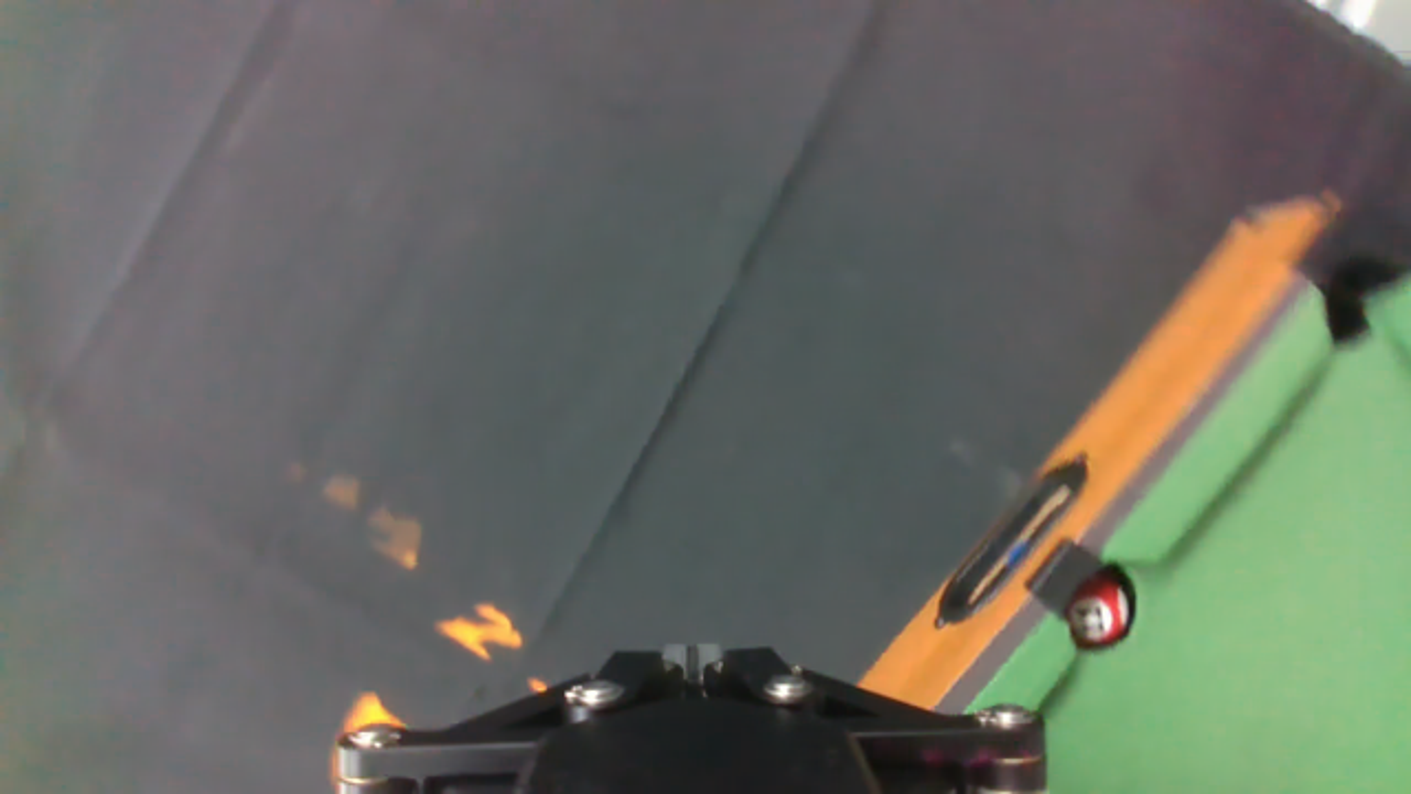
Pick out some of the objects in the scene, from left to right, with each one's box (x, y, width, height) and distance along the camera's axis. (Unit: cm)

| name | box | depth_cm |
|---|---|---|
| green mini pool table | [864, 276, 547, 518] | 37.2 |
| red billiard ball | [1067, 571, 64, 77] | 36.8 |

